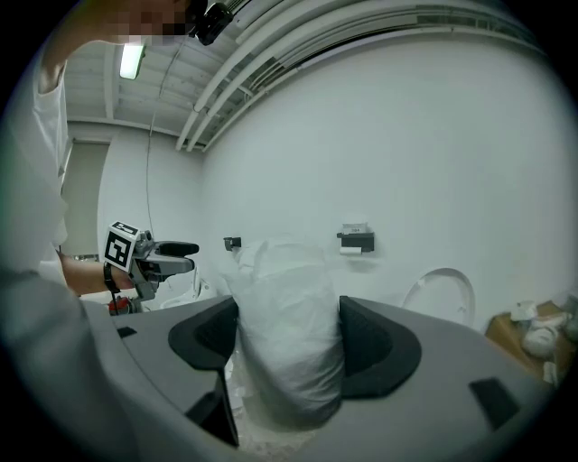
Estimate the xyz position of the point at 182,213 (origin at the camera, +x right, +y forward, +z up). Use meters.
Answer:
(-1.670, 1.794, 0.243)

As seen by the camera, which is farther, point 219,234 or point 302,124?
point 219,234

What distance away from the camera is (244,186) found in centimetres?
126.2

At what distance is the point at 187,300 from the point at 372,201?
6.682ft

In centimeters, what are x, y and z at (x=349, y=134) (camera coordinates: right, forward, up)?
(34.5, 65.9, 54.5)

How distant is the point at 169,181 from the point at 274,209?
6.422ft

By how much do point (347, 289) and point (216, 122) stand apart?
106.03 inches

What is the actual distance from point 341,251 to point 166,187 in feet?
8.116

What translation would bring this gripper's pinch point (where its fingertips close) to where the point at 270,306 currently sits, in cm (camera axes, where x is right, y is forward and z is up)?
(-0.4, -3.7, 1.0)

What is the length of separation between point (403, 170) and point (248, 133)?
1.425m

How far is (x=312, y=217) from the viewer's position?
0.825 m

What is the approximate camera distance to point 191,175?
76.00 inches

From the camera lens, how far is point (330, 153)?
741mm

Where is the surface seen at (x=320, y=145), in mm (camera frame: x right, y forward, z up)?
(190, 776, 529)

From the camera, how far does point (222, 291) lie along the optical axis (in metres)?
1.641

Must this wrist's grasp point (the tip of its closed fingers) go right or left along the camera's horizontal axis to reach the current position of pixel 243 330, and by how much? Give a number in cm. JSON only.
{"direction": "left", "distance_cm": 2.2}

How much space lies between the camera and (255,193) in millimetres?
1158

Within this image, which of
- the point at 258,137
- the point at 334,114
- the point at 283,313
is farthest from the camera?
the point at 258,137

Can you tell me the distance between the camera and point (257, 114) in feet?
3.803

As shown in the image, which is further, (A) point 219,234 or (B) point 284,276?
(A) point 219,234

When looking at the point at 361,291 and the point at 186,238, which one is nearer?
the point at 361,291

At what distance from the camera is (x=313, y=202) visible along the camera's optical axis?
0.819 metres

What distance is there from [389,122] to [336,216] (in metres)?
0.610

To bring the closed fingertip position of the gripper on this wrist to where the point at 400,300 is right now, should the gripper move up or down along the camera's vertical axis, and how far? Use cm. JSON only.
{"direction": "down", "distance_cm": 29.7}

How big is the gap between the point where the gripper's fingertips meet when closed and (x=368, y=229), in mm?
663

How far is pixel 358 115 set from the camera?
24.23 inches

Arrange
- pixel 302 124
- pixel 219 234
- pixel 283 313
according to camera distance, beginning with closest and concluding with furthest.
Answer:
1. pixel 283 313
2. pixel 302 124
3. pixel 219 234
